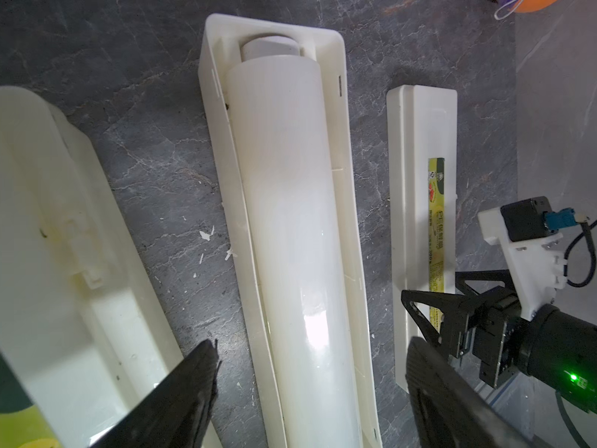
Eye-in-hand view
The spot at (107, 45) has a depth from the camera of 6.3 inches.
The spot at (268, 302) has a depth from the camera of 6.5 inches.
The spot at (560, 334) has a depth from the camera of 6.9 inches.
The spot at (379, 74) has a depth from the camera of 10.1 inches.
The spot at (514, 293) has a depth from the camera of 7.9 inches.
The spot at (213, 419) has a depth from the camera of 8.7 inches.
